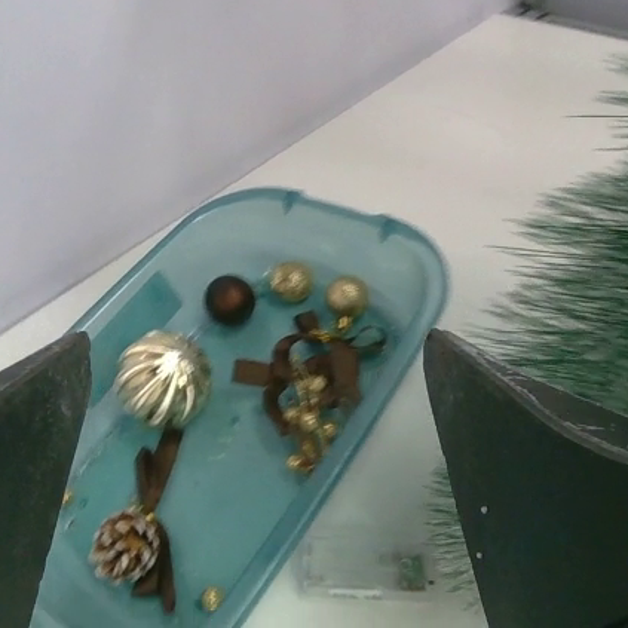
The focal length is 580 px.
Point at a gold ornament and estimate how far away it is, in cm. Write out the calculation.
Pixel: (164, 379)
Endpoints: (130, 345), (196, 412)
Apparent span = √((196 − 130)² + (412 − 345)²) = 94 px
Physical span ≈ 7.2 cm
Distance = focal length × physical span / apparent span = 580 × 7.2 / 94 = 44.4 cm
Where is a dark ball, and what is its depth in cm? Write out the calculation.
Pixel: (230, 294)
Endpoints: (230, 275), (230, 325)
Apparent span = 325 − 275 = 50 px
Physical span ≈ 4.5 cm
Distance = focal length × physical span / apparent span = 580 × 4.5 / 50 = 52.2 cm
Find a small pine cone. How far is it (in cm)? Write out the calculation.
Pixel: (125, 553)
Endpoints: (96, 536), (156, 557)
Apparent span = √((156 − 96)² + (557 − 536)²) = 64 px
Physical span ≈ 4.3 cm
Distance = focal length × physical span / apparent span = 580 × 4.3 / 64 = 39.0 cm
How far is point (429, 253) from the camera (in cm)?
43.8
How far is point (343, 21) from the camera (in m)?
0.690
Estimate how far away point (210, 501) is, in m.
0.426
